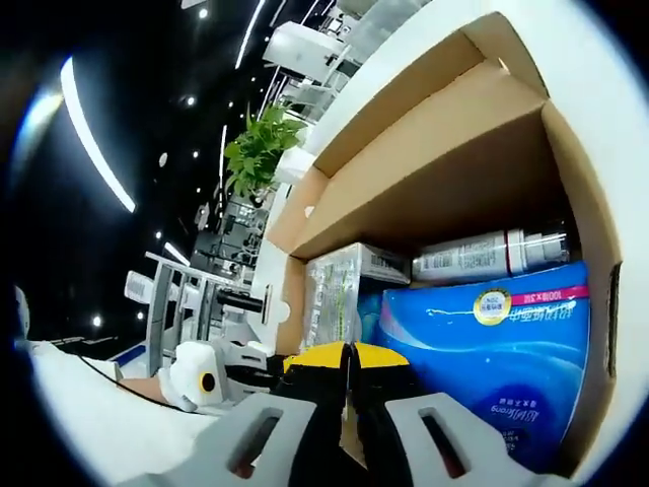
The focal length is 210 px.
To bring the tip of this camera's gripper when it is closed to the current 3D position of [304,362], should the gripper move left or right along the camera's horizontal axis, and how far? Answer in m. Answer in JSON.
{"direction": "left", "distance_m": 0.027}

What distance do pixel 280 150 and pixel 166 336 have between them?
3160mm

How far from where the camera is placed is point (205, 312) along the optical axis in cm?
197.9

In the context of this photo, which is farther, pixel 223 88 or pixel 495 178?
pixel 223 88

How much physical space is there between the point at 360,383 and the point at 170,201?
4.589 m

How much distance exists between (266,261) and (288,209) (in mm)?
923

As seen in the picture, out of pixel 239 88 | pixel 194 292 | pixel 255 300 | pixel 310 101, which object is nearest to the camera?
pixel 255 300

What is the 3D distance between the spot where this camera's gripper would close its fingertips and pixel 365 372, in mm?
50

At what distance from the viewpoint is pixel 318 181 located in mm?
326

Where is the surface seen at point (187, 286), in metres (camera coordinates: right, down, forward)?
(-1.732, 0.440, 1.924)

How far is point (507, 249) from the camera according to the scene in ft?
0.310

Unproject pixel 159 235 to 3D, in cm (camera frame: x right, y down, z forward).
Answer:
(-347.4, -22.4, 299.9)

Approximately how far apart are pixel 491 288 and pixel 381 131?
0.222 m

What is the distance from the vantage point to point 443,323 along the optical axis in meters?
0.093

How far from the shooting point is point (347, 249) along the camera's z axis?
0.189 meters

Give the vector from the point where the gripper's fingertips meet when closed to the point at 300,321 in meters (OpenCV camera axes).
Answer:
(-0.062, 0.038, 0.130)

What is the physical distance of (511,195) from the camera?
84 millimetres

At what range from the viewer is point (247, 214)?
5.670 metres

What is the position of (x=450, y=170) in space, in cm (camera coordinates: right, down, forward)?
(5.3, -3.7, 8.8)

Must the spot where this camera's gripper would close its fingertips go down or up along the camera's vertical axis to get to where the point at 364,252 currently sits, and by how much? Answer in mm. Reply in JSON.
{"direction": "up", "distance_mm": 52}

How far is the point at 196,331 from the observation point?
174.8 cm

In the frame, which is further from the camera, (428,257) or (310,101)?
(310,101)

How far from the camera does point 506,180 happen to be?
77mm

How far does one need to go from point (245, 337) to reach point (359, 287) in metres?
1.639

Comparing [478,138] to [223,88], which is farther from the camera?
[223,88]

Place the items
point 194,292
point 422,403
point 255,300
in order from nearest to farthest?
point 422,403 < point 255,300 < point 194,292

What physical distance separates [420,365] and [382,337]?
0.040m
